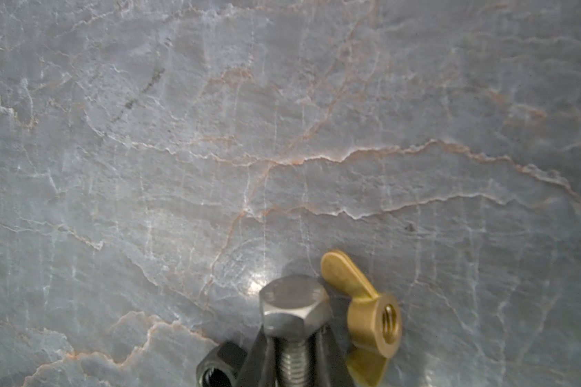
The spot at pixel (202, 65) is 0 millimetres above the table.
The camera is 95 millimetres above the table.
